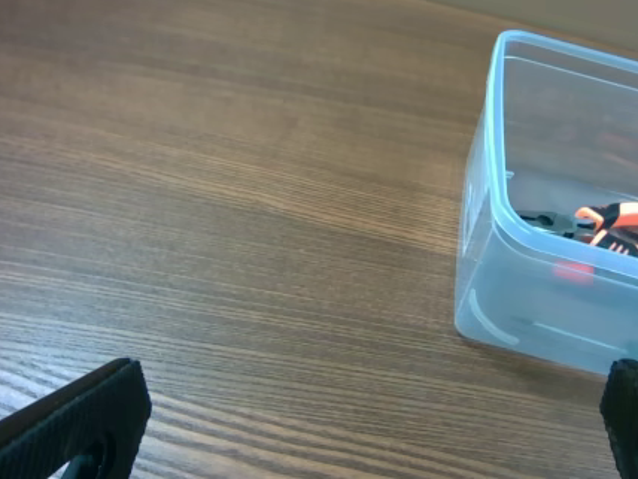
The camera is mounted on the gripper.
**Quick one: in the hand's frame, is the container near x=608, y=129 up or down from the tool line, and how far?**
2.8cm down

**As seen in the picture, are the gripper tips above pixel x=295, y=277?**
No

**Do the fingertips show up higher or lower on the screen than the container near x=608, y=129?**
Lower

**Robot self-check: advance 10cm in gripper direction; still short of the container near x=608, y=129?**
Yes

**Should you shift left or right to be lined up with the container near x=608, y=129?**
right

